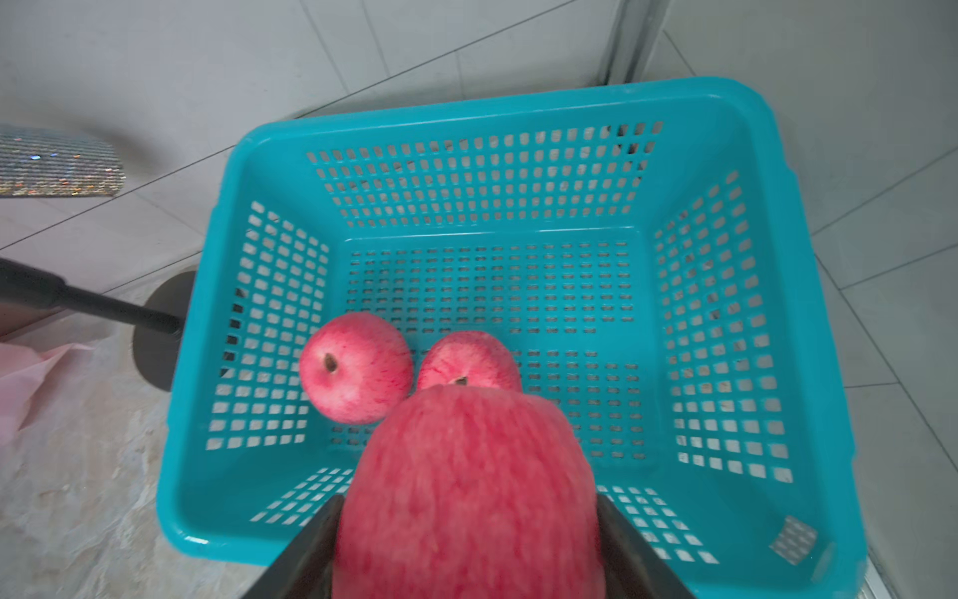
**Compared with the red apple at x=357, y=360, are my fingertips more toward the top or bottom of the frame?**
Bottom.

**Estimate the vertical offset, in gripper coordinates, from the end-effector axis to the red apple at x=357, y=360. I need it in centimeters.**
down: 4.1

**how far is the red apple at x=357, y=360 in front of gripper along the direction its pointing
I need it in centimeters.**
12.6

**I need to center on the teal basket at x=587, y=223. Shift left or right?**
right

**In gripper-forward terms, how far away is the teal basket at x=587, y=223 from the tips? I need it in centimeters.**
23.8

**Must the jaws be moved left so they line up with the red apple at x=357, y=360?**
Yes.

